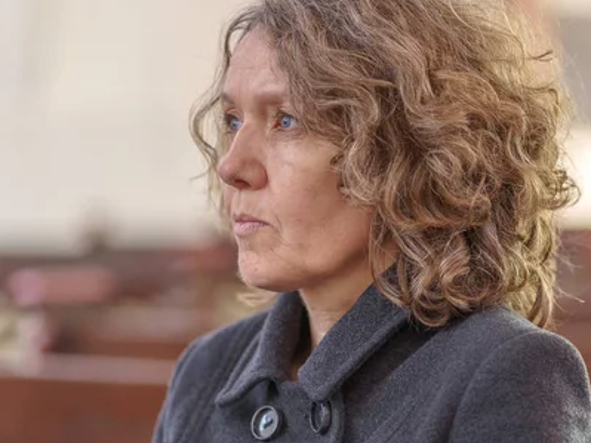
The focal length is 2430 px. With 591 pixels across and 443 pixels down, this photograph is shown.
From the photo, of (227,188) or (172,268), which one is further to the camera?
(172,268)

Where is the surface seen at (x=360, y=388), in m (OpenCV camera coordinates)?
(0.07, 0.18, 2.65)

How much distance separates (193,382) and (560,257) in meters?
0.58

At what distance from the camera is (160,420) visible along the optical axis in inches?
128

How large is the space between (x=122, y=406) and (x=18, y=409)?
13.5 inches

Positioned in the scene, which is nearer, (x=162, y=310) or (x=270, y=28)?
(x=270, y=28)

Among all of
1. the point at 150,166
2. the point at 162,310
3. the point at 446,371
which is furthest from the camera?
the point at 150,166

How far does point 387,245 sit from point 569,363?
1.32 ft

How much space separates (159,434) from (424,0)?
0.82 m

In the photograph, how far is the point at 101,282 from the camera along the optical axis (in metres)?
10.4

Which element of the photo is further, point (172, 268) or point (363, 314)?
point (172, 268)

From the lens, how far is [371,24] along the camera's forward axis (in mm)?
2649

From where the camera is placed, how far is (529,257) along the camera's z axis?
279cm

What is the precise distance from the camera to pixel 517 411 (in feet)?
7.46

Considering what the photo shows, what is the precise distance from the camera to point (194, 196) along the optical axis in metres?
14.8

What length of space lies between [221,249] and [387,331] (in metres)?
7.03

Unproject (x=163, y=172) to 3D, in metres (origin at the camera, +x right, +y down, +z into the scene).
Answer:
(-0.82, -0.31, 15.21)

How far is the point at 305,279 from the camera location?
2729 millimetres

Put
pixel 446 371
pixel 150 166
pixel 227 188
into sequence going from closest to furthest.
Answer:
pixel 446 371 < pixel 227 188 < pixel 150 166

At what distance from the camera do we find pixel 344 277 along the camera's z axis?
9.06ft

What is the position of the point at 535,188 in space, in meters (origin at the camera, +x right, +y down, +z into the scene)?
(0.26, -0.04, 2.69)

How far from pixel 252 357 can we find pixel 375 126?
1.74 ft

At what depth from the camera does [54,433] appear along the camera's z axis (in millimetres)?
7207
